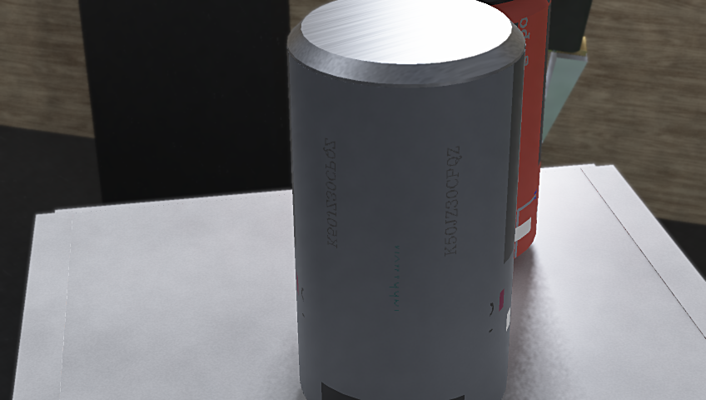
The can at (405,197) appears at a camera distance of 33.2 cm.
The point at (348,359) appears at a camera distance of 36.3 cm.
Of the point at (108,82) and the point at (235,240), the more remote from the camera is the point at (108,82).
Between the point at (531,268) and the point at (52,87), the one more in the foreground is the point at (531,268).
